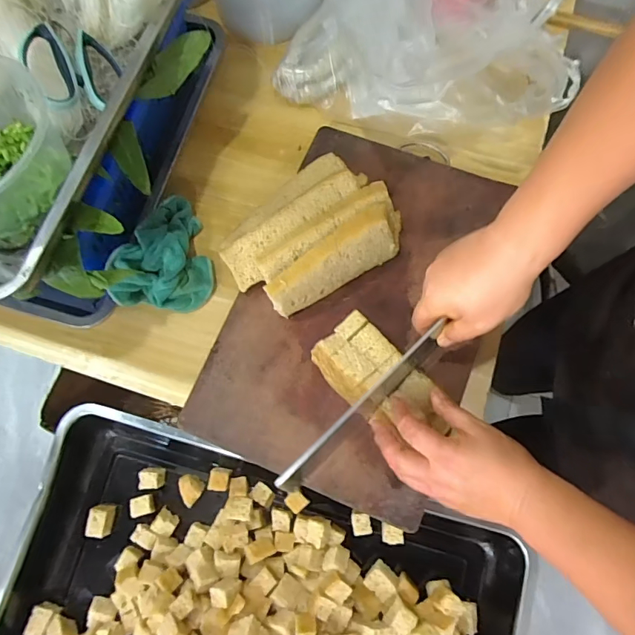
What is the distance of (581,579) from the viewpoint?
33.8cm

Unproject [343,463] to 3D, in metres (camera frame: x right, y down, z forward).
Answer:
(0.029, 0.166, 0.511)

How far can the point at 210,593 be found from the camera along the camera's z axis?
20.70 inches

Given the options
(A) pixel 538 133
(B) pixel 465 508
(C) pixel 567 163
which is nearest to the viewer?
(C) pixel 567 163

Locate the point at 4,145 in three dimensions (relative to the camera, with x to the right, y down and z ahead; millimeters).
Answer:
(-317, -174, 454)

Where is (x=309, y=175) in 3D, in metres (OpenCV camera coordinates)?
(-0.010, -0.184, 0.583)

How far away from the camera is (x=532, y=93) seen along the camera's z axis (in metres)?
0.58

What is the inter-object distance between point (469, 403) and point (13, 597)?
24.64 inches

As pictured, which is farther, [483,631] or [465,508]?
[483,631]

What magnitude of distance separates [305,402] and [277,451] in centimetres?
6.4

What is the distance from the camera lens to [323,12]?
2.189ft

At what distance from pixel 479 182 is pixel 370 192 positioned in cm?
16.7

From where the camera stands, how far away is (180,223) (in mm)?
604

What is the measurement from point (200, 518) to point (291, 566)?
0.15 meters

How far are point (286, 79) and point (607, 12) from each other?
0.68m

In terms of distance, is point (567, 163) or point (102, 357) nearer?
point (567, 163)

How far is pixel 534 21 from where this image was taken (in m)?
0.56

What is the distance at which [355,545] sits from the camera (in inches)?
22.75

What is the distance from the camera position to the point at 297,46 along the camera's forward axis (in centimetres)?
66.6

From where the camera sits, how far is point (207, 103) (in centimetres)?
69.5

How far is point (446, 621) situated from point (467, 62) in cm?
63.9

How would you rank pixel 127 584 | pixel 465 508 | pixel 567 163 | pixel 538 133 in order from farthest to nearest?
pixel 538 133, pixel 127 584, pixel 465 508, pixel 567 163

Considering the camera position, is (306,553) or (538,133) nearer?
(306,553)
